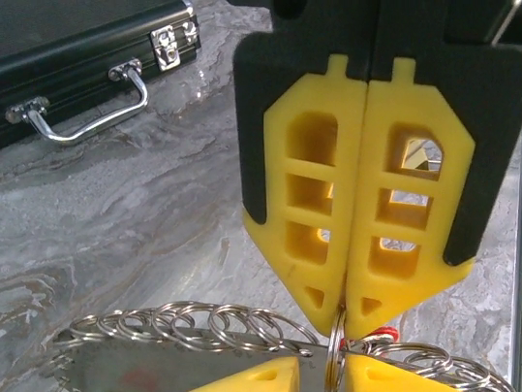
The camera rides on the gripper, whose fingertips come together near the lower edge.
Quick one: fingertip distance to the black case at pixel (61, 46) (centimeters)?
37.6 cm.
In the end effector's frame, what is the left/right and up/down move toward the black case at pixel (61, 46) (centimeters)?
22.4 cm left, then 7.8 cm up.
